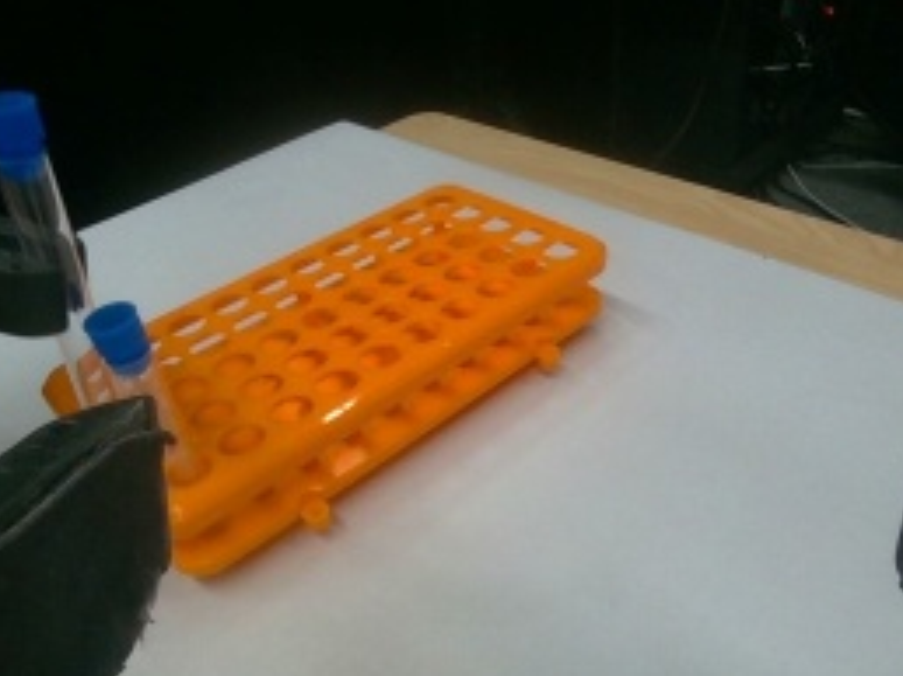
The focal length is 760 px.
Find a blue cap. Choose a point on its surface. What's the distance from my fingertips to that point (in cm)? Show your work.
Where the fingertips would meet: at (513, 428), depth ≈ 11.2 cm
Blue cap: at (113, 323), depth ≈ 23.0 cm
Ahead = object depth − fingertip depth = 23.0 − 11.2 = 11.8 cm
Right of the fingertips ≈ -11.2 cm
Down from the fingertips ≈ -2.5 cm
Total distance = √(ahead² + right² + down²) = √(11.8² + (-11.2)² + (-2.5)²) = 16.5 cm
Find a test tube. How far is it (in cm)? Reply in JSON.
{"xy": [5, 113], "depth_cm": 19.8}
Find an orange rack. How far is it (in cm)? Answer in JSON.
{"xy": [337, 352], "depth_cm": 32.0}
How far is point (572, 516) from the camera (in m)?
0.303
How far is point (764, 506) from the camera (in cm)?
29.7
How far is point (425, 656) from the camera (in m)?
0.261
